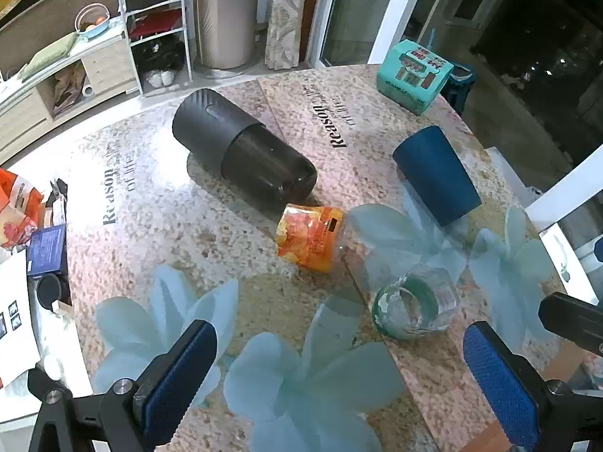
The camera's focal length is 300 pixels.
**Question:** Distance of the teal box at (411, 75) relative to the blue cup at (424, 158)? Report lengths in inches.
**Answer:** Roughly 6.2 inches.

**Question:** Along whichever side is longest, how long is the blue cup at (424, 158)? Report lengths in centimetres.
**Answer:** Roughly 11.6 centimetres at its longest.

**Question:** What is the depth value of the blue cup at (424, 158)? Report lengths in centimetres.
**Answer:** Roughly 34.4 centimetres from the viewpoint.

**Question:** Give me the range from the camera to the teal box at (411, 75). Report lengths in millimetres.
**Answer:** Around 394 millimetres.

